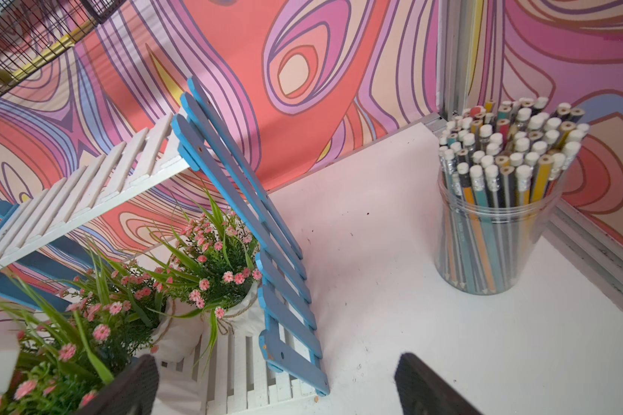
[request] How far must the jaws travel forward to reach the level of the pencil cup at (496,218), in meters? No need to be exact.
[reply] I'd say 0.12m.
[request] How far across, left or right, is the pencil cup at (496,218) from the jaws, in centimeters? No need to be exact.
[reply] That's 18cm to the right.
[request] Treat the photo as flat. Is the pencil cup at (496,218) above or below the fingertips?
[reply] The pencil cup at (496,218) appears above the fingertips in the photo.
